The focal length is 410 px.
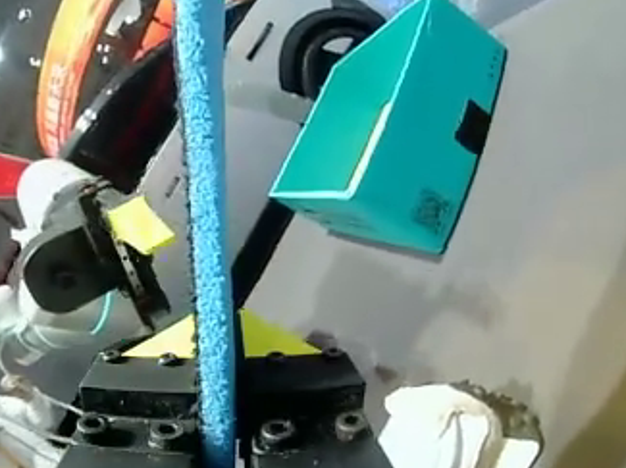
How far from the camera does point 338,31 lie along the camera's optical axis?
272.5 centimetres

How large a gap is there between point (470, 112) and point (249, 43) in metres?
2.48

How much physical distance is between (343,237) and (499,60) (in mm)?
396

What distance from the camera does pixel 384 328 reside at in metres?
0.49

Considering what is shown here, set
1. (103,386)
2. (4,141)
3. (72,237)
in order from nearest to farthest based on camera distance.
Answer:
(103,386), (72,237), (4,141)

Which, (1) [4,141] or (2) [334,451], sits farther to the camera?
(1) [4,141]

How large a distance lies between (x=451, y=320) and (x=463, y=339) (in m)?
0.03

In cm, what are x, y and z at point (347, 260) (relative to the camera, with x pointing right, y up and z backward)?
(5.8, -4.5, -67.6)

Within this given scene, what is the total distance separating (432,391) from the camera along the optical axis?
0.25 meters

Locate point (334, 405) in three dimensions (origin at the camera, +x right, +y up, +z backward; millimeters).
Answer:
(6, -37, -83)

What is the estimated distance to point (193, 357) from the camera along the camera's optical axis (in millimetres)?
91

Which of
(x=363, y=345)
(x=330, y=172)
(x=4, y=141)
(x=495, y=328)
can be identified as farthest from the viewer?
(x=4, y=141)

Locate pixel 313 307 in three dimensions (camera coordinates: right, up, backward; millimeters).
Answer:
(3, -126, -702)

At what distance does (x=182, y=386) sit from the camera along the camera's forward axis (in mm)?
77

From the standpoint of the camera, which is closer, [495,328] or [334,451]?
[334,451]

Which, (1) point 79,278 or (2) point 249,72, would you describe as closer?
(1) point 79,278

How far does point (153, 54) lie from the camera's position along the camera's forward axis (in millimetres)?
2335

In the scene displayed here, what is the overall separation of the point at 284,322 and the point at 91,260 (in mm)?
513

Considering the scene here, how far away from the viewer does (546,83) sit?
0.40 metres

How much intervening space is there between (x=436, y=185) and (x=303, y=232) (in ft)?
1.66

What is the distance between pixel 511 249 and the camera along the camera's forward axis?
36.9 centimetres

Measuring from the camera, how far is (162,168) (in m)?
2.48

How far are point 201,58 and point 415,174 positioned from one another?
1.313ft
